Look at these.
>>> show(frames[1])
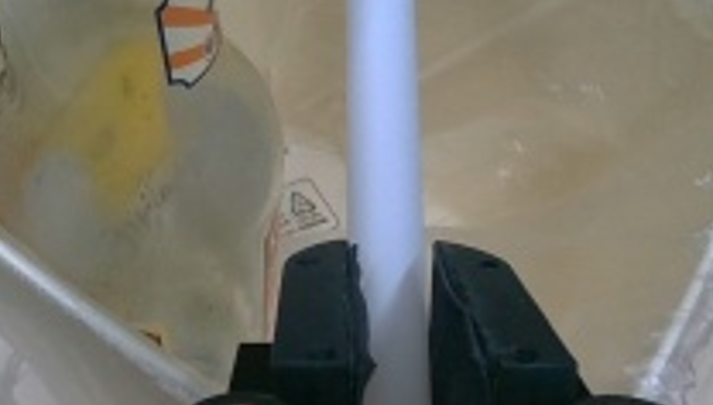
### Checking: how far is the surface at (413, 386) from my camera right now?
0.103 metres

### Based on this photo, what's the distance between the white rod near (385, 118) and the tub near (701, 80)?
0.107 metres

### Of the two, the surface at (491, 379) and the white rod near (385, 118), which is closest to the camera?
The surface at (491, 379)

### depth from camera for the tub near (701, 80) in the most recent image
0.194 metres

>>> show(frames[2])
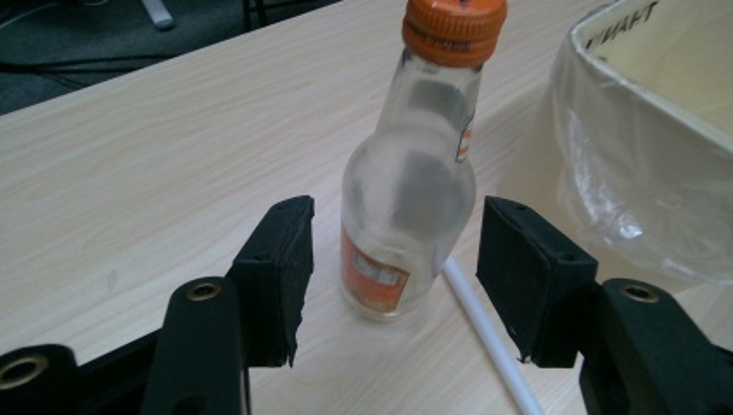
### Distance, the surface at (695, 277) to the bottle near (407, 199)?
0.178 metres

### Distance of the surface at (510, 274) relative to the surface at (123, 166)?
0.340 metres

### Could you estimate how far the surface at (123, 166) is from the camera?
0.321 metres

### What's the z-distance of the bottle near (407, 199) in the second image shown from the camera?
0.154 metres

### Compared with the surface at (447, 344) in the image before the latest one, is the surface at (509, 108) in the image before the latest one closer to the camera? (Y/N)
N

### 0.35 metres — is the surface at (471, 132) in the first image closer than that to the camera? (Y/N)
Y

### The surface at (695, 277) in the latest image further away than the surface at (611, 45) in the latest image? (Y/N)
N

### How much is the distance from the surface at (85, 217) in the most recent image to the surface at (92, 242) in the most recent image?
0.026 metres

